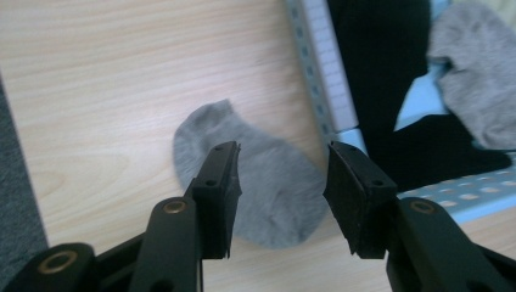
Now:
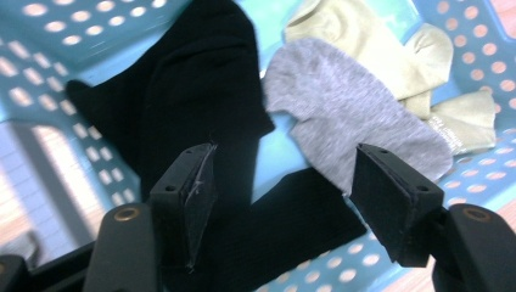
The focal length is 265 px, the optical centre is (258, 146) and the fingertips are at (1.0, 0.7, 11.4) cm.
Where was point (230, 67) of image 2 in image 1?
[412, 9]
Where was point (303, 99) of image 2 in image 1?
[466, 50]
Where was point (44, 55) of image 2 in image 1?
out of view
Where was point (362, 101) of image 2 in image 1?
[512, 66]
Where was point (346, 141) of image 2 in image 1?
[489, 97]
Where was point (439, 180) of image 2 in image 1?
out of view
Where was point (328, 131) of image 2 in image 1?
[476, 85]
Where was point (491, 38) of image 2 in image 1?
out of view
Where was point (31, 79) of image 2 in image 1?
out of view
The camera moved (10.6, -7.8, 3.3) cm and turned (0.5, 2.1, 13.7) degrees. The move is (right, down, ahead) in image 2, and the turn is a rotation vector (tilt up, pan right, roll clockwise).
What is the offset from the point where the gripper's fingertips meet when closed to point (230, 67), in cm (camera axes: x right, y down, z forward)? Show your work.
Same point in image 1: (412, 9)
Lens distortion: small
With the camera's turn undone = (412, 9) rotated by (-0.5, -2.1, -13.7) degrees = (363, -16)
Parallax in x = 363 - 230 = 133 px
Pixels from centre = 363 - 258 = 105 px
Depth = (focal length * move right - pixels from centre * move ahead) / parallax = (265 * 10.6 - 105 * 3.3) / 133 = (2809 - 346.5) / 133 = 2462.5 / 133 = 18.5 cm
Right of the camera = (x - centre x) * depth / focal length = (230 - 258) * 18.5 / 265 = -2.0 cm
Down from the camera = (y - centre y) * depth / focal length = (67 - 146) * 18.5 / 265 = -5.5 cm
From the fingertips = (right, down, depth) - fingertips = (-2.0, -5.5, 18.5) - (1.0, 0.7, 11.4) = (-3.0, -6.2, 7.1) cm
If I closed now, would that point be between the fingertips? no
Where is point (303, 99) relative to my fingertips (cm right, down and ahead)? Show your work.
Same point in image 1: (466, 50)
Lens distortion: small
With the camera's turn undone = (466, 50) rotated by (-0.5, -2.1, -13.7) degrees = (423, 11)
Parallax in x = 423 - 303 = 120 px
Pixels from centre = 423 - 258 = 165 px
Depth = (focal length * move right - pixels from centre * move ahead) / parallax = (265 * 10.6 - 165 * 3.3) / 120 = (2809 - 544.5) / 120 = 2264.5 / 120 = 18.9 cm
Right of the camera = (x - centre x) * depth / focal length = (303 - 258) * 18.9 / 265 = 3.2 cm
Down from the camera = (y - centre y) * depth / focal length = (99 - 146) * 18.9 / 265 = -3.4 cm
From the fingertips = (right, down, depth) - fingertips = (3.2, -3.4, 18.9) - (1.0, 0.7, 11.4) = (2.2, -4.1, 7.5) cm
If I closed now, would that point be between the fingertips? no
